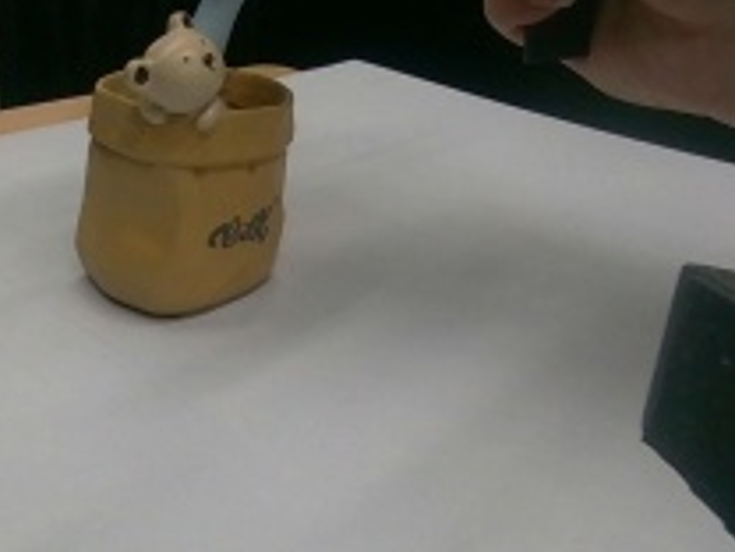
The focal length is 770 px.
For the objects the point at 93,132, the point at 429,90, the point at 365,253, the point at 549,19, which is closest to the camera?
the point at 93,132

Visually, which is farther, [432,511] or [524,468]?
[524,468]

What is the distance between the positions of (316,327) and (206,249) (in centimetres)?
5.3

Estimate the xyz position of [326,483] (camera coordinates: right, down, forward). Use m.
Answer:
(-0.012, 0.060, 0.222)

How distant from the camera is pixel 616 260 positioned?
1.327 ft

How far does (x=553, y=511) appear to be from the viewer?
0.23 metres

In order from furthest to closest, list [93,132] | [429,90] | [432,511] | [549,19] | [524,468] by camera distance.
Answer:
1. [429,90]
2. [549,19]
3. [93,132]
4. [524,468]
5. [432,511]

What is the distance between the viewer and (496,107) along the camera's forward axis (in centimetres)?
64.0

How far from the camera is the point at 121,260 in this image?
0.27 m

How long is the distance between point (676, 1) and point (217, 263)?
0.563 ft

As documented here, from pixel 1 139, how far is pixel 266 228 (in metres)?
0.23

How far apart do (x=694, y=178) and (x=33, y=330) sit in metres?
0.44

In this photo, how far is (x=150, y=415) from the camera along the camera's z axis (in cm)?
23.3

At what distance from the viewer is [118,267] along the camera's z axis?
10.86 inches

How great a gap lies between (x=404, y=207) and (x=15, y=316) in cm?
22.2

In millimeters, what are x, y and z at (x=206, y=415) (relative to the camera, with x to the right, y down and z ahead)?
(-51, 45, 239)

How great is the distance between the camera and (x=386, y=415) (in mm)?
257

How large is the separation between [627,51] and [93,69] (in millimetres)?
2074

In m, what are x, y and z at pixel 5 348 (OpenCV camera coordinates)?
(-0.126, 0.025, 0.250)

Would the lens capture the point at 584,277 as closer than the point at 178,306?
No

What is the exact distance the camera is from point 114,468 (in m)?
0.21

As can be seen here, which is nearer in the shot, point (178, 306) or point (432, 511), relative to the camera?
point (432, 511)

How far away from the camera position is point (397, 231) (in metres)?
0.40
